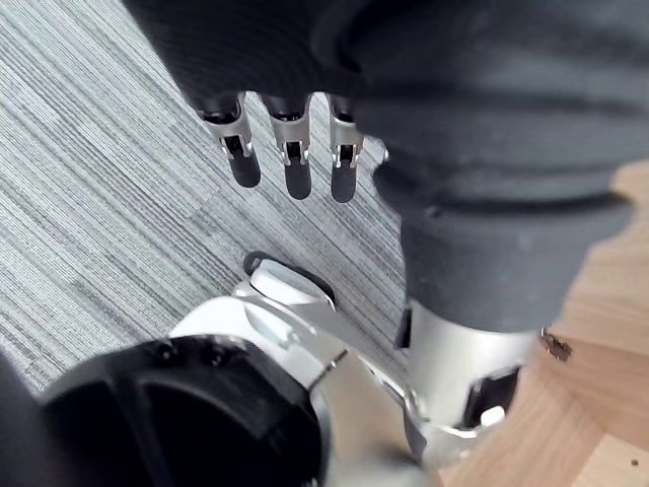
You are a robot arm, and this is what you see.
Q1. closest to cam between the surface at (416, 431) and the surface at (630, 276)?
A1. surface at (416, 431)

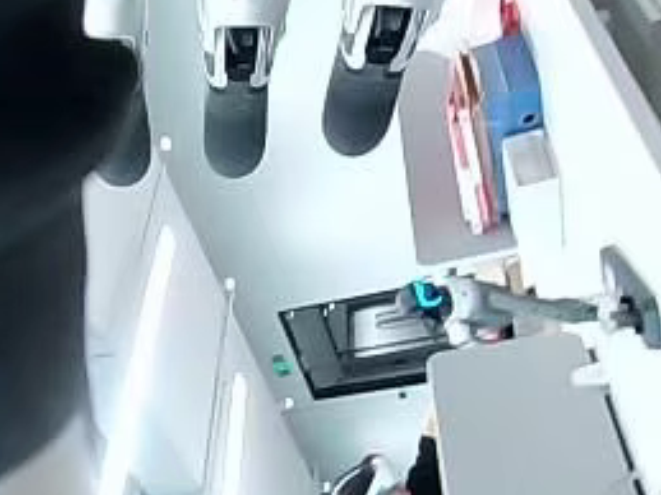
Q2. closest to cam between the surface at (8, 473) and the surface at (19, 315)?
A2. surface at (19, 315)

